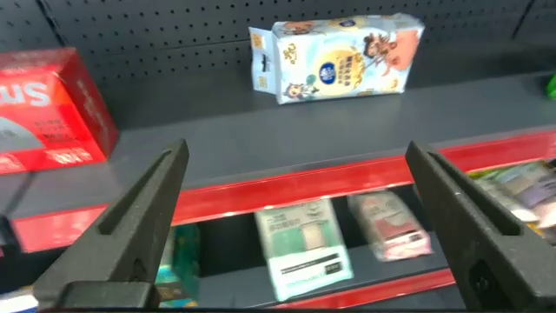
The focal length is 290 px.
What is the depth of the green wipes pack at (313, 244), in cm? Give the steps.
Real size: about 18.0 cm
Edges: (266, 257), (341, 237)
Size in the image = sqrt((341 - 266)^2 + (257 - 237)^2) = 78 px
Depth = focal length * real size / size in the image = 290 * 18.0 / 78 = 66.9 cm
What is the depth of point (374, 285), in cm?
65.7
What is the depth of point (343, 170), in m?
0.350
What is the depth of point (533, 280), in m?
0.068
